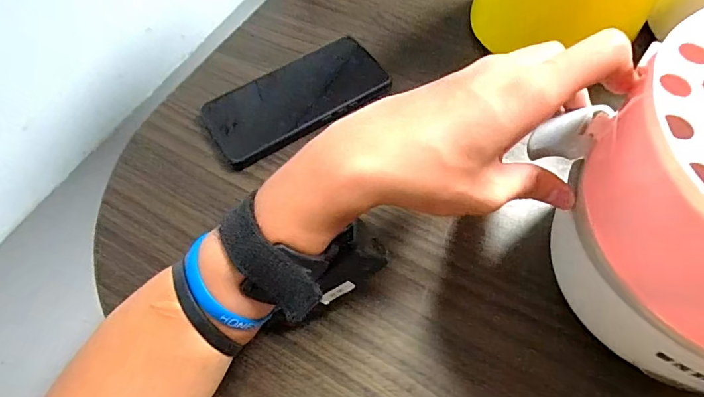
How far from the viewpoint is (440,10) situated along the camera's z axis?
45.1 cm

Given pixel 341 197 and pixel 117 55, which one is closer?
pixel 341 197

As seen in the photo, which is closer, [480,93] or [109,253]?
[480,93]

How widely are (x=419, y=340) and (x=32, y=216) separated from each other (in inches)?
61.62

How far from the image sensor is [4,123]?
41.81 inches

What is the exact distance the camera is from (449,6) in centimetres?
45.1

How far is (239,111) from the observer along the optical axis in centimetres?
38.3

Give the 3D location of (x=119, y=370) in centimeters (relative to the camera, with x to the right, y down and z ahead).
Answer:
(-11.7, 8.6, 21.3)

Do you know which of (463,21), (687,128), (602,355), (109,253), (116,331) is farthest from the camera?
(463,21)

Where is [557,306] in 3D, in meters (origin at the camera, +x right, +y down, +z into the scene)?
(0.143, 0.075, 0.296)

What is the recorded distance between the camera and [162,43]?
141.2 centimetres

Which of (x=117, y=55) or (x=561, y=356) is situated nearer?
(x=561, y=356)

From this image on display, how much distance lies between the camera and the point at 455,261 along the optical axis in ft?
1.03

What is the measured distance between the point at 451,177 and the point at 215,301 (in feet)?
0.44

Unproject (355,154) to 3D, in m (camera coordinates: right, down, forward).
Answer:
(0.002, -0.021, 0.202)

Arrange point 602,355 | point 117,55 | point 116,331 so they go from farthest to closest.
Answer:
point 117,55 > point 602,355 > point 116,331

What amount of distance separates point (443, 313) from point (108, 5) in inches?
50.98

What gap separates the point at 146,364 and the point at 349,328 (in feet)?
0.43

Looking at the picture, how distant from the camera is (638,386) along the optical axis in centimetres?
26.9

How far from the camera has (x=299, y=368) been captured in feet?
0.92

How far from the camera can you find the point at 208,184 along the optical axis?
0.35 m

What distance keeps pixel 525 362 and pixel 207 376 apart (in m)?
0.20

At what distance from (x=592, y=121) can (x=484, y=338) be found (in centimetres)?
15.5
